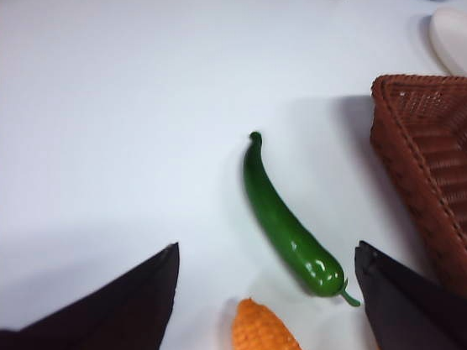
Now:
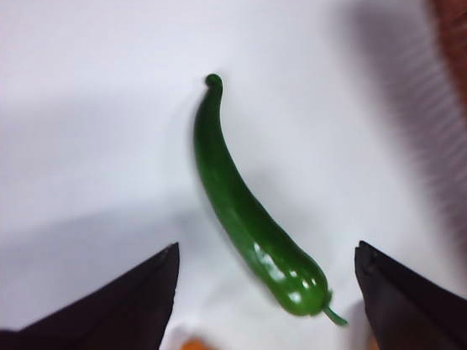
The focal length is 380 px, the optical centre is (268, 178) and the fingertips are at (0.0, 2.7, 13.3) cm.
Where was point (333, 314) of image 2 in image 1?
[348, 296]
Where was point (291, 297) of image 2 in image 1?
[316, 281]
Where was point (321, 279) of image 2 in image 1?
[338, 271]
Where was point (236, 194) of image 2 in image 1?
[277, 205]
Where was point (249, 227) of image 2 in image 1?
[288, 225]
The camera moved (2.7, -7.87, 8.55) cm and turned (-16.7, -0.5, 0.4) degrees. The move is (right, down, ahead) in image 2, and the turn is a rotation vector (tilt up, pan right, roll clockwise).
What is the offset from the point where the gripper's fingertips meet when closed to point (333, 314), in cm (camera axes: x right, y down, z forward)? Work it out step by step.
Match in image 1: (348, 296)
Lens distortion: small
With the camera's turn undone = (348, 296) rotated by (16.7, 0.5, -0.4) degrees = (348, 181)
Shift in y = 181 - 314 = -133 px
Pixels from centre = 181 - 178 = 3 px
Depth = (focal length × move down - pixels from centre × move ahead) / shift = (380 × (-7.87) - 3 × 8.55) / (-133) = (-2990.6 - 25.65) / (-133) = -3016.25 / (-133) = 22.7 cm
Right of the camera = (x - centre x) × depth / focal length = (333 - 268) × 22.7 / 380 = 3.9 cm
Down from the camera = (y - centre y) × depth / focal length = (314 - 178) × 22.7 / 380 = 8.1 cm
Offset = (right, down, depth) - fingertips = (3.9, 8.1, 22.7) - (0.0, 2.7, 13.3) = (3.9, 5.4, 9.4) cm
Between the fingers? no
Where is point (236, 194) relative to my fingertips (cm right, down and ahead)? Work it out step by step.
Match in image 1: (277, 205)
Lens distortion: small
With the camera's turn undone = (277, 205) rotated by (16.7, 0.5, -0.4) degrees = (280, 93)
Shift in y = 93 - 194 = -101 px
Pixels from centre = 93 - 178 = -85 px
Depth = (focal length × move down - pixels from centre × move ahead) / shift = (380 × (-7.87) - (-85) × 8.55) / (-101) = (-2990.6 - (-726.75)) / (-101) = -2263.85 / (-101) = 22.4 cm
Right of the camera = (x - centre x) × depth / focal length = (236 - 268) × 22.4 / 380 = -1.9 cm
Down from the camera = (y - centre y) × depth / focal length = (194 - 178) × 22.4 / 380 = 0.9 cm
Offset = (right, down, depth) - fingertips = (-1.9, 0.9, 22.4) - (0.0, 2.7, 13.3) = (-1.9, -1.8, 9.1) cm
Between the fingers? no
